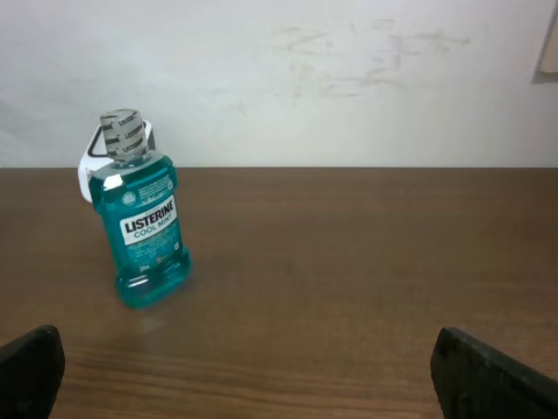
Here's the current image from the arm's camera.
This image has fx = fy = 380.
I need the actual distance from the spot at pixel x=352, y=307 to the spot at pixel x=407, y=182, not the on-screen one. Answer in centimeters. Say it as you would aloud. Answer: Twenty-nine centimetres
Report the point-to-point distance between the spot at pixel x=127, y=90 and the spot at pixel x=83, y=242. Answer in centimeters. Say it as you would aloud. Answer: Twenty-seven centimetres
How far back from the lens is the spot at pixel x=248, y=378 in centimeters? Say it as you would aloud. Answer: Twenty-eight centimetres
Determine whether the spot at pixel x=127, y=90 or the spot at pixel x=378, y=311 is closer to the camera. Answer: The spot at pixel x=378, y=311
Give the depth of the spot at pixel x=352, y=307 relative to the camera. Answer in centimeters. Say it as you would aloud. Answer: Thirty-five centimetres
